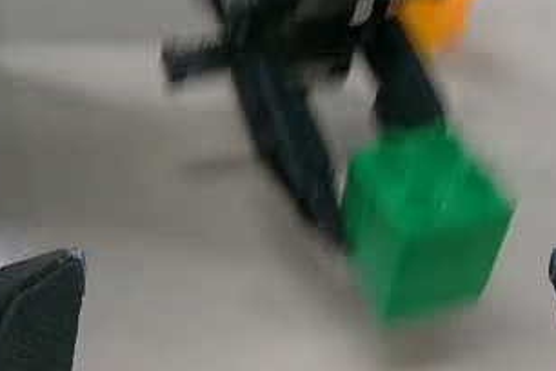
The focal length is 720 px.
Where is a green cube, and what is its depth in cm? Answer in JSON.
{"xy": [424, 219], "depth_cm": 19.3}
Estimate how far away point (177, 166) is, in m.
0.286
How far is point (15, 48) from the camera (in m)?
0.335
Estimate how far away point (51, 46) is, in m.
0.338
